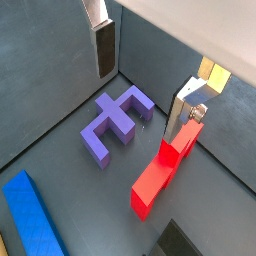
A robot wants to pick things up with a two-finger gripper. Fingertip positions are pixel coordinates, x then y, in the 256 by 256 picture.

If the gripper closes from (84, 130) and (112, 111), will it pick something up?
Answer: No

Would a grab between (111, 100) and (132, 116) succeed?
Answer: Yes

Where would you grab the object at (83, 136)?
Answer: [[91, 107], [107, 134]]

